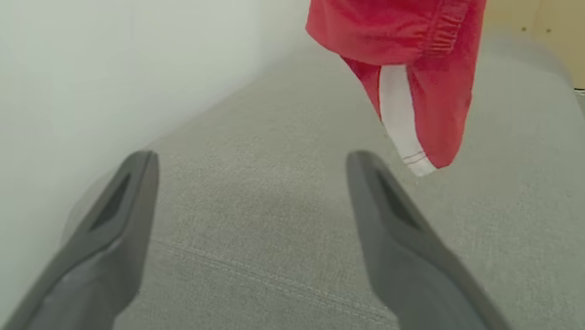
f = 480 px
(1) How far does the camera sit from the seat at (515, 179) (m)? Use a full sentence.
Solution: The distance between the lens and the seat at (515, 179) is 0.484 m.
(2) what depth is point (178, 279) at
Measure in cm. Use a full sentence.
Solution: Point (178, 279) appears at a camera distance of 42.5 cm.
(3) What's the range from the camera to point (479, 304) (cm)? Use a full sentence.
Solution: The range from the camera to point (479, 304) is 7.7 cm.
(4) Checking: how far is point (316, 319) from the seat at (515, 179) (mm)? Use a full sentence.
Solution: From point (316, 319) to the seat at (515, 179) it is 247 mm.
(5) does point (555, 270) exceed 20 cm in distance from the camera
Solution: Yes.
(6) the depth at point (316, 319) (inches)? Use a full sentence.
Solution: Seen from the camera, point (316, 319) lies at a depth of 15.1 in.
